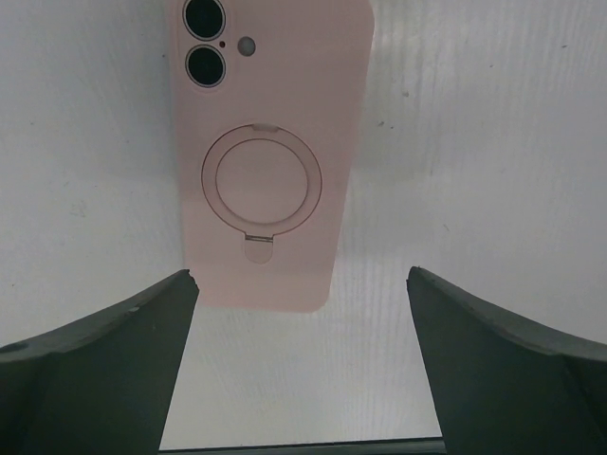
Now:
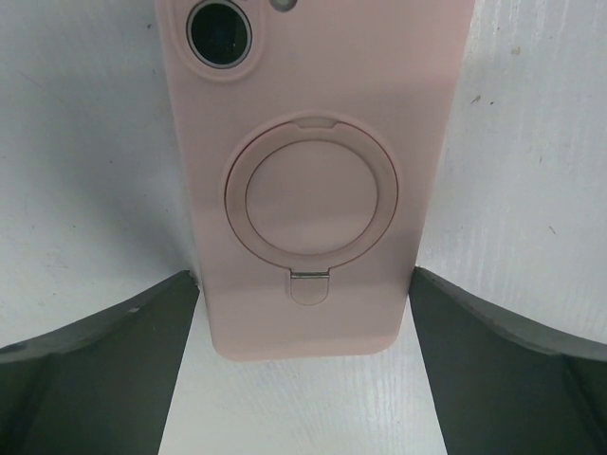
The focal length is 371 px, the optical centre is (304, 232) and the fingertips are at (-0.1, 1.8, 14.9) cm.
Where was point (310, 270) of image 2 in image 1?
[259, 234]
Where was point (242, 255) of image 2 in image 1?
[211, 217]
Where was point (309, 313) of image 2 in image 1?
[259, 269]
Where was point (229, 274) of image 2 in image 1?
[202, 230]
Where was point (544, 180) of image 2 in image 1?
[435, 188]
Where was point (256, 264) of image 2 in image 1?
[221, 224]
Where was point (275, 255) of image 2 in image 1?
[234, 220]
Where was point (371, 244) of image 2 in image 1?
[303, 219]
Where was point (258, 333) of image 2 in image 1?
[220, 281]
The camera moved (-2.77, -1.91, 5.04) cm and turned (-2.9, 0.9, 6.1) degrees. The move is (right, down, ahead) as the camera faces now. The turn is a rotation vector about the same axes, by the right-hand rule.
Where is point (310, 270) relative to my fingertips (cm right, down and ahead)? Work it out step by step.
In image 1: (259, 234)
Lens distortion: small
With the camera's turn undone = (259, 234) rotated by (2.9, -0.9, -6.1) degrees = (253, 220)
Disparity in x = 253 - 310 = -57 px
Pixels from centre = 253 - 304 = -51 px
Depth = (focal length * move right - pixels from centre * move ahead) / disparity = (371 * (-2.77) - (-51) * 5.04) / (-57) = (-1027.67 - (-257.04)) / (-57) = -770.63 / (-57) = 13.5 cm
Right of the camera = (x - centre x) * depth / focal length = (310 - 304) * 13.5 / 371 = 0.2 cm
Down from the camera = (y - centre y) * depth / focal length = (270 - 232) * 13.5 / 371 = 1.4 cm
Offset = (right, down, depth) - fingertips = (0.2, 1.4, 13.5) - (-0.1, 1.8, 14.9) = (0.3, -0.4, -1.4) cm
Would the fingertips close on that exact spot? maybe
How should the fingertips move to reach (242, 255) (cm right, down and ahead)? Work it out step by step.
In image 1: (211, 217)
Lens distortion: small
With the camera's turn undone = (211, 217) rotated by (2.9, -0.9, -6.1) degrees = (202, 208)
Disparity in y = 208 - 255 = -47 px
Pixels from centre = 208 - 232 = -24 px
Depth = (focal length * move down - pixels from centre * move ahead) / disparity = (371 * (-1.91) - (-24) * 5.04) / (-47) = (-708.61 - (-120.96)) / (-47) = -587.65 / (-47) = 12.5 cm
Right of the camera = (x - centre x) * depth / focal length = (242 - 304) * 12.5 / 371 = -2.1 cm
Down from the camera = (y - centre y) * depth / focal length = (255 - 232) * 12.5 / 371 = 0.8 cm
Offset = (right, down, depth) - fingertips = (-2.1, 0.8, 12.5) - (-0.1, 1.8, 14.9) = (-2.0, -1.0, -2.4) cm
Would the fingertips close on that exact spot? no
